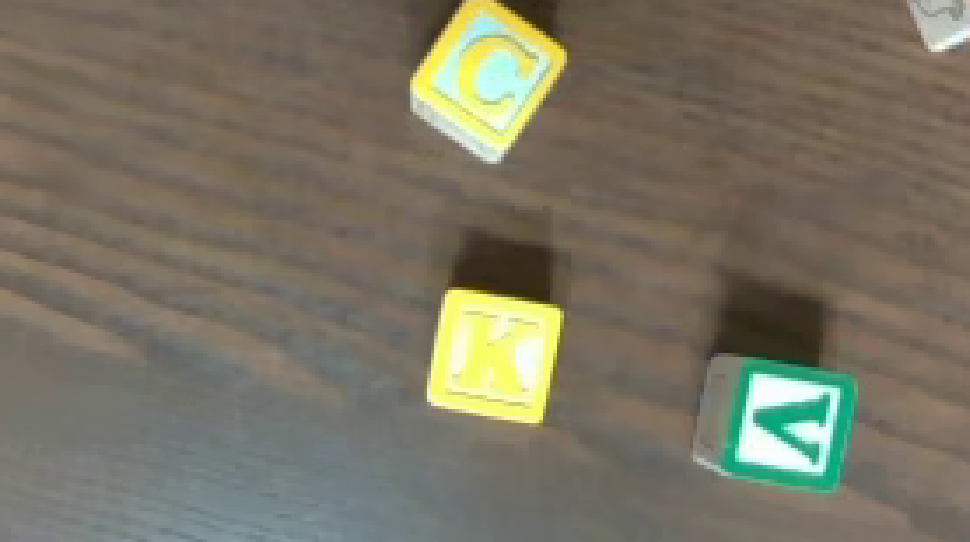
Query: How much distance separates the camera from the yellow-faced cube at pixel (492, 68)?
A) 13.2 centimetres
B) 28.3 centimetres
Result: B
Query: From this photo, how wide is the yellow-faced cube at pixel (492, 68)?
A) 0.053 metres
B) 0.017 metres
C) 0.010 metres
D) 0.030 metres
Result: D
